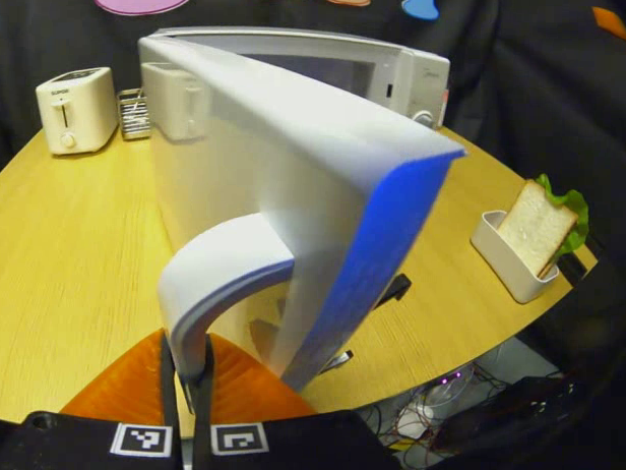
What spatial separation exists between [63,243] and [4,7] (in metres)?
0.690

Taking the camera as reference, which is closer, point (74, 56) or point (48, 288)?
point (48, 288)

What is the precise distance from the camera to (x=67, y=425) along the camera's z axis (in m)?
0.054

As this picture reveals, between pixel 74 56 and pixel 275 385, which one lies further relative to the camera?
pixel 74 56

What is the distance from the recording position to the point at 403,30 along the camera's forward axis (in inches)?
28.40

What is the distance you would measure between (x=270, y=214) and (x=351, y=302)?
1.57 inches

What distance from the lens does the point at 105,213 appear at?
350 millimetres

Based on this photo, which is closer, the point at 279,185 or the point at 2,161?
the point at 279,185

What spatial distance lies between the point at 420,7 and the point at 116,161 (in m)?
0.930

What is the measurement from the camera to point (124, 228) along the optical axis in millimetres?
337

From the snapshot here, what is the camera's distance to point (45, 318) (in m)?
0.213

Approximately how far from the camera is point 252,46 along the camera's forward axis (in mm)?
279

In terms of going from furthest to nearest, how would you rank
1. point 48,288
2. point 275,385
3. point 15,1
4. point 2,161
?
point 2,161
point 15,1
point 48,288
point 275,385

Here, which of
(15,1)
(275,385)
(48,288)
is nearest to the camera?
(275,385)

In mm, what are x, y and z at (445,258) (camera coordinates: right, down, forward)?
(175, 37, 396)

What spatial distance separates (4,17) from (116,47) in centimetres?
31.0

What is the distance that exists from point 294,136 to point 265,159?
0.059 feet

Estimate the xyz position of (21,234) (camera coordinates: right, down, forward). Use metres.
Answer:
(-0.350, 0.010, 0.280)

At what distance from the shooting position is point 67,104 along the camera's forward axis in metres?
0.368

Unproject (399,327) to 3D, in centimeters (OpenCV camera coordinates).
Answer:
(9.1, 9.9, 30.0)

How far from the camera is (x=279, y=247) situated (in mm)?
97

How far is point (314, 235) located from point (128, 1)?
772mm

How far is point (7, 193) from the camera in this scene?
327mm
